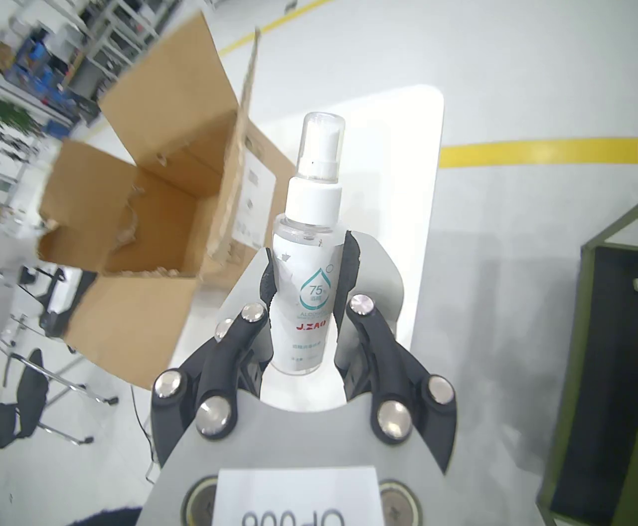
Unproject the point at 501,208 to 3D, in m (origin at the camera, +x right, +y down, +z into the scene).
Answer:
(0.657, -0.163, 0.781)

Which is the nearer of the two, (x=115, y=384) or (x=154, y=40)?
(x=115, y=384)

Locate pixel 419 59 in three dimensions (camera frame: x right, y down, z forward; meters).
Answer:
(0.538, -0.961, 1.095)

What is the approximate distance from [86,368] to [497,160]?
2.96 meters

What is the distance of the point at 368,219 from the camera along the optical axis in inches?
14.09

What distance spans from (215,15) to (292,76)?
2.12 m

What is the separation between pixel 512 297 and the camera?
0.71 meters

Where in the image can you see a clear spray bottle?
(314,198)

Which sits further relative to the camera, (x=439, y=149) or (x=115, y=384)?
(x=115, y=384)

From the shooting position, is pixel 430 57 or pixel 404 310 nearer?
pixel 404 310

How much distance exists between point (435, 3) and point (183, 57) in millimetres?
1584

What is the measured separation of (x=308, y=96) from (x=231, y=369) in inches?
65.97

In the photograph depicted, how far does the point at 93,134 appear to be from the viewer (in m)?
3.60

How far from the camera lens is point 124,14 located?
316.9 cm

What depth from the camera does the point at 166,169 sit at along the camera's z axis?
475mm

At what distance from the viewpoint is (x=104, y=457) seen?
145.2 cm

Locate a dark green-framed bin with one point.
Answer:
[598,373]

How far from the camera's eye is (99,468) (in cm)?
145.0

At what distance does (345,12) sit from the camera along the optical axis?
1.46 metres
